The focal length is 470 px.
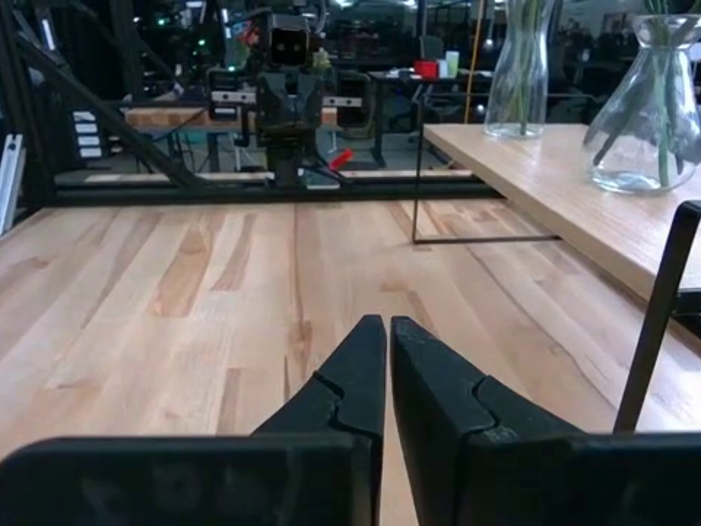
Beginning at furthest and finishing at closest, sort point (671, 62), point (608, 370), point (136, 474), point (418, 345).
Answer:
point (608, 370), point (671, 62), point (418, 345), point (136, 474)

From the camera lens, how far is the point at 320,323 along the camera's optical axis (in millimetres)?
432

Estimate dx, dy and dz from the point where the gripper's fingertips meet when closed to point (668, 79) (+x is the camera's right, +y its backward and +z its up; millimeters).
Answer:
(177, -167, 126)

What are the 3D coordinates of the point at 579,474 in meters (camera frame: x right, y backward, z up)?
(0.017, -0.036, -0.016)

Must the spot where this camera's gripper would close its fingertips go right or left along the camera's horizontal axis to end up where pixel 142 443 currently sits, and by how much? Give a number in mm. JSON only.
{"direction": "left", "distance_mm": 27}

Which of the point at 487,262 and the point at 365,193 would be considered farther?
the point at 365,193

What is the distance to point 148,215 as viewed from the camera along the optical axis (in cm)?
67.5

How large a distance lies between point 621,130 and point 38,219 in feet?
2.279

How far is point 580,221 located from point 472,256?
0.316 metres

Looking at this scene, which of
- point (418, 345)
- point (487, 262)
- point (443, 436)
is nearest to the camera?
point (443, 436)

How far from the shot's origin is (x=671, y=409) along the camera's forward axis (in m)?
0.336

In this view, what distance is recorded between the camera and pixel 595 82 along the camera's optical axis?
4.439 m

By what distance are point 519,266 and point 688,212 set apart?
0.374 meters

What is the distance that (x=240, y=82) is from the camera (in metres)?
0.535

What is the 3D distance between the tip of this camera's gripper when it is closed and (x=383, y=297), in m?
0.366

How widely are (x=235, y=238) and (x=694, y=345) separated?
0.494m

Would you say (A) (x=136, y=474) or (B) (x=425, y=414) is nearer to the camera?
(A) (x=136, y=474)

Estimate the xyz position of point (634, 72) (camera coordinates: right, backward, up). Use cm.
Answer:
(17.6, -29.0, 11.8)

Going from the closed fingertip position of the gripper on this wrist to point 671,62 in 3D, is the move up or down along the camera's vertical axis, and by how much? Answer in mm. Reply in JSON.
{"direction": "up", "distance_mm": 135}

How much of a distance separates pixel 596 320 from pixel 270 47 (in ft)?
1.443

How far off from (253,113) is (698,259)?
18.75 inches

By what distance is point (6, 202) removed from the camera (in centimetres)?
61.7

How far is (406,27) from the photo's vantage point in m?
4.010

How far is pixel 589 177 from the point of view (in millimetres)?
330

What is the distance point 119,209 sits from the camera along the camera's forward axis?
69.1 cm

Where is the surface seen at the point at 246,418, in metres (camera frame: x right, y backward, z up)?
(-0.071, -0.324, -0.105)
